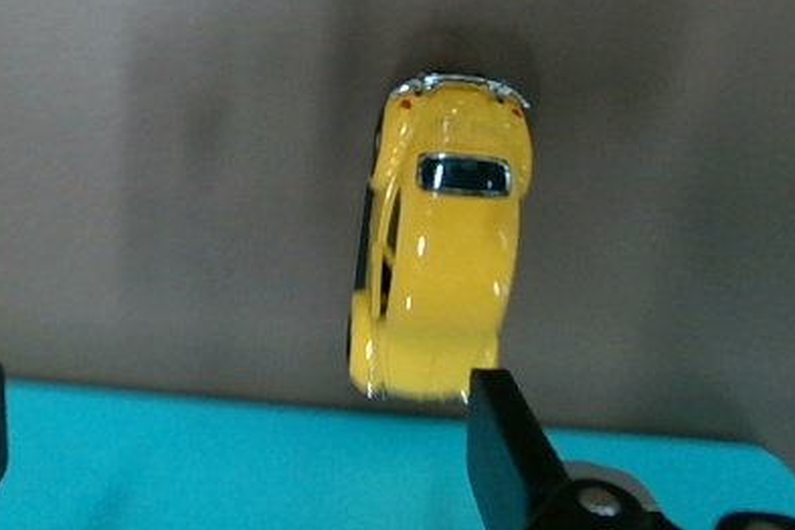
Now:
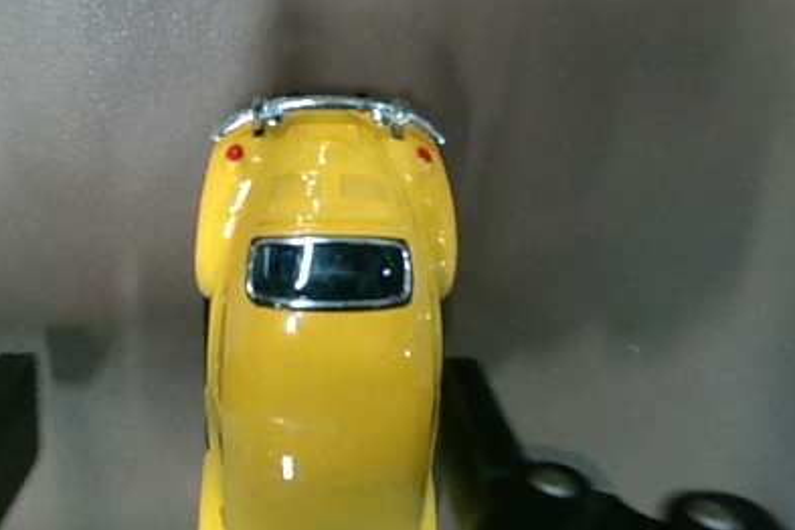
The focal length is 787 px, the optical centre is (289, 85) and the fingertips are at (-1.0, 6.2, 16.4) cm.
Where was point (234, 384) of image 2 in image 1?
[404, 231]
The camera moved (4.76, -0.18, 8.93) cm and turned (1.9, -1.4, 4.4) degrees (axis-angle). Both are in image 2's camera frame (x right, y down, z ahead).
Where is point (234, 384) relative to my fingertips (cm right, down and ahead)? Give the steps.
Match in image 1: (404, 231)
Lens distortion: small
With the camera's turn undone = (404, 231) rotated by (-1.9, 1.4, -4.4) degrees = (437, 249)
Shift in x = 437 - 234 = 203 px
Pixels from centre = 437 - 289 = 148 px
Depth = (focal length * move right - pixels from centre * move ahead) / shift = (787 * 4.76 - 148 * 8.93) / 203 = (3746.12 - 1321.64) / 203 = 2424.48 / 203 = 11.9 cm
Right of the camera = (x - centre x) * depth / focal length = (234 - 289) * 11.9 / 787 = -0.8 cm
Down from the camera = (y - centre y) * depth / focal length = (384 - 85) * 11.9 / 787 = 4.5 cm
From the fingertips = (right, down, depth) - fingertips = (-0.8, 4.5, 11.9) - (-1.0, 6.2, 16.4) = (0.2, -1.7, -4.5) cm
Between the fingers? no
